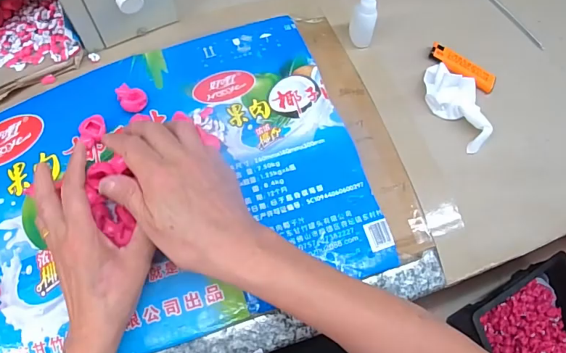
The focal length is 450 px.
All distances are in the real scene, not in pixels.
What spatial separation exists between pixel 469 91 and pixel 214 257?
33.0 centimetres

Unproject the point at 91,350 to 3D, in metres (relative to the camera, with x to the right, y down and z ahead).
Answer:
(-0.142, 0.127, 0.292)

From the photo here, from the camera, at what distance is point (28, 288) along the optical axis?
0.361 metres

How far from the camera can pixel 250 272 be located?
0.303 metres

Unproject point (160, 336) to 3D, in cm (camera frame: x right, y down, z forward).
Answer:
(-10.6, 13.8, 35.9)

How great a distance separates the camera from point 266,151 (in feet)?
1.394

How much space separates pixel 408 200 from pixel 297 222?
0.372 ft

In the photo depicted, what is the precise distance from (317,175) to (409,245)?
108mm

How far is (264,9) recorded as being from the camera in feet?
1.629

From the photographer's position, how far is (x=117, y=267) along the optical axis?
0.316 meters

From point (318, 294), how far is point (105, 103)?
0.293 meters

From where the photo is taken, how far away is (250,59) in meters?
0.463

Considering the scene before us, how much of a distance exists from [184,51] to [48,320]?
307 mm

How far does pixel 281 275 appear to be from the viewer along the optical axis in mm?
303

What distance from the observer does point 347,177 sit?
424 mm

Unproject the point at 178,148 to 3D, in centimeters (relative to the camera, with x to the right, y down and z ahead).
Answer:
(-8.0, -2.3, 33.8)

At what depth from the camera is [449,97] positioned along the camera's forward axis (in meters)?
0.444
